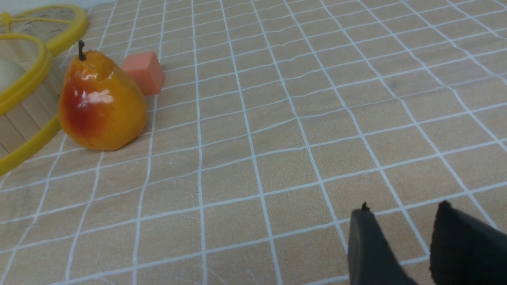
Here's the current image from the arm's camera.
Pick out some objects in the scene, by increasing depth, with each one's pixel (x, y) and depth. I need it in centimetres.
1. yellow rimmed basket: [29, 120], 36.1 cm
2. pink block: [145, 69], 38.8 cm

